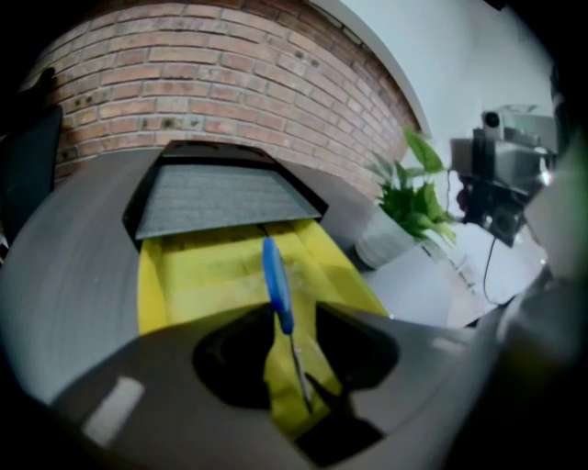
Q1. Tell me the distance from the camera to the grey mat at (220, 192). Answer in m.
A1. Approx. 0.143 meters.

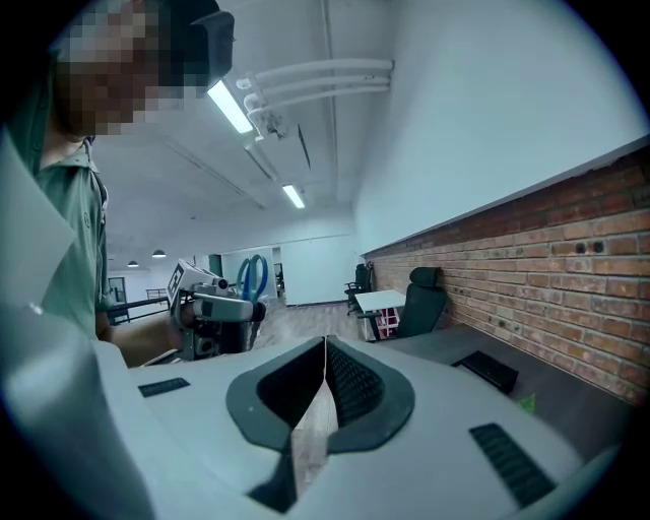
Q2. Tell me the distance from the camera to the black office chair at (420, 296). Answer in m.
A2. Approx. 1.078 meters.

